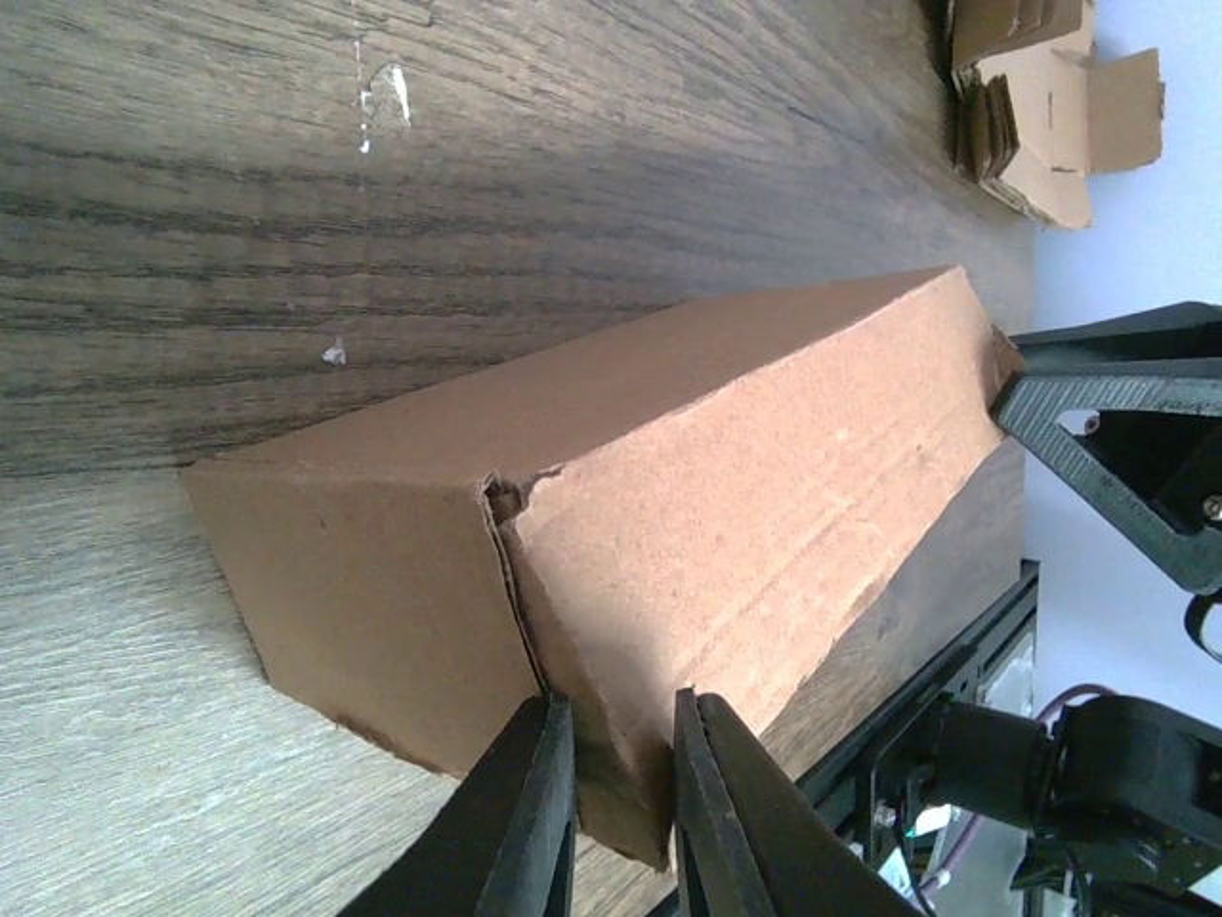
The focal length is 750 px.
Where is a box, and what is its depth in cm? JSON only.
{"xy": [669, 501], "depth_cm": 10.4}
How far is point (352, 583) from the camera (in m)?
0.113
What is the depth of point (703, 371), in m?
0.133
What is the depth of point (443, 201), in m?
0.184
